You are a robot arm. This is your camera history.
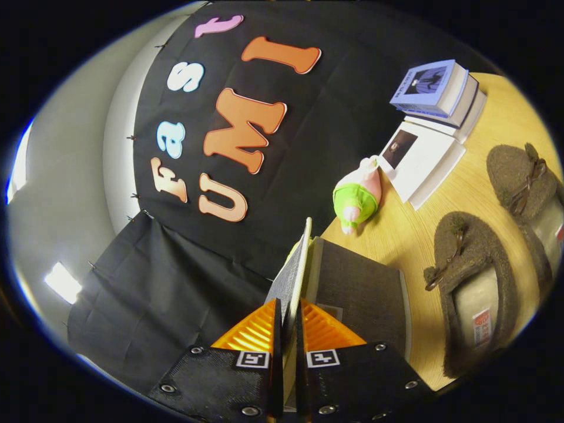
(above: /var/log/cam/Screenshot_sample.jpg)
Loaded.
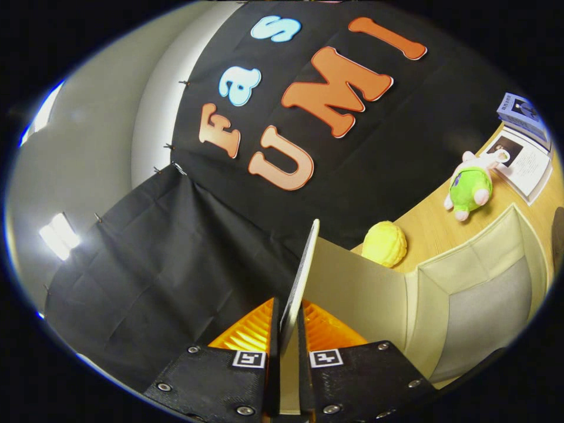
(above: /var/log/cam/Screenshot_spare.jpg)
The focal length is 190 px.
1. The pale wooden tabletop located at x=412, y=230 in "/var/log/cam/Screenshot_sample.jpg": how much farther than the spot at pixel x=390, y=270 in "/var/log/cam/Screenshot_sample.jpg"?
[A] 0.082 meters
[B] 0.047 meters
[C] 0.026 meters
[B]
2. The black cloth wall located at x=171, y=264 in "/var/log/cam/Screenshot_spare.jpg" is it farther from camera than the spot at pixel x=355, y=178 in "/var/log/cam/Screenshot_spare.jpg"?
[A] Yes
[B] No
[A]
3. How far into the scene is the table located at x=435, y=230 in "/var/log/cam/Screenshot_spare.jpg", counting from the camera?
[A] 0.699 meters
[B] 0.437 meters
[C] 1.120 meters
[B]
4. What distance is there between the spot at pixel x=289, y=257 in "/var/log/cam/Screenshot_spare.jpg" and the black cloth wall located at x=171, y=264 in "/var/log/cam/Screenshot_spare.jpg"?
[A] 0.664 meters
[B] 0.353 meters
[A]
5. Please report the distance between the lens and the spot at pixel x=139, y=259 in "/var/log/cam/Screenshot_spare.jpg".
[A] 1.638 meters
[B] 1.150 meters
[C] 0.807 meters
[C]
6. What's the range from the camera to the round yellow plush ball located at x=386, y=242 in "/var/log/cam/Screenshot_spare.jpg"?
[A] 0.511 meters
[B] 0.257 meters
[A]
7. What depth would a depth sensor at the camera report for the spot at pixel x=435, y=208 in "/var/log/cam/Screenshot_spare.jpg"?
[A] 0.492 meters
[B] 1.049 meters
[A]
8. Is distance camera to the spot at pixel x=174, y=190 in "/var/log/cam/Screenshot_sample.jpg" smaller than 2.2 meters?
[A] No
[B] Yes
[B]
